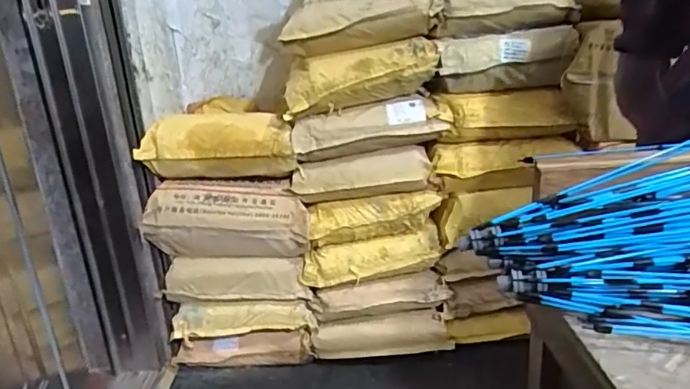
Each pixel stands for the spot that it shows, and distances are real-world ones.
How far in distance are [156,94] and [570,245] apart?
1422mm

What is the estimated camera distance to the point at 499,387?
1382mm

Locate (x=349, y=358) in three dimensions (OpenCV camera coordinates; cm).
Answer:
(1.3, 49.3, 153.2)

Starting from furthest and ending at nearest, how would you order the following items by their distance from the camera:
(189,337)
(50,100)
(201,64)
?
1. (201,64)
2. (189,337)
3. (50,100)

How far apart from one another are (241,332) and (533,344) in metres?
1.136

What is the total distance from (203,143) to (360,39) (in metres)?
0.499

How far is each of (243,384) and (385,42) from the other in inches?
41.40

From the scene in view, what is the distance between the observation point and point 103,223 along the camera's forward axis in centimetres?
141.5

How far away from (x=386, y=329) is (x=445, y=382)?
22.1 centimetres

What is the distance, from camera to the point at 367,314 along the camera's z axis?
151.9 cm

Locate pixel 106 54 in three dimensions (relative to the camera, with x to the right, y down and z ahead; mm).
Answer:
(-602, -353, 1280)

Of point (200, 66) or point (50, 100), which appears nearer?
point (50, 100)

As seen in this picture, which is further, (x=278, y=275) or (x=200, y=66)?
(x=200, y=66)

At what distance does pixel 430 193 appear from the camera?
1.457 m

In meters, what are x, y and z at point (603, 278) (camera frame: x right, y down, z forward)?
(0.197, 0.064, 0.387)

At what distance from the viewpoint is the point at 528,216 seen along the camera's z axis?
0.435 meters

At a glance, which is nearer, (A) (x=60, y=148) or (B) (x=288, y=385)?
(A) (x=60, y=148)

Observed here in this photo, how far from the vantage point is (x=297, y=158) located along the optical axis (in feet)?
4.575

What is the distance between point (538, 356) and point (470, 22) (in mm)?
1091

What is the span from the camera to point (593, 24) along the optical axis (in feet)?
4.598

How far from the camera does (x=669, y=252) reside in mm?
392

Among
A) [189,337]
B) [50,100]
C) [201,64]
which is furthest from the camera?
[201,64]

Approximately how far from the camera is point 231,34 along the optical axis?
1642 millimetres
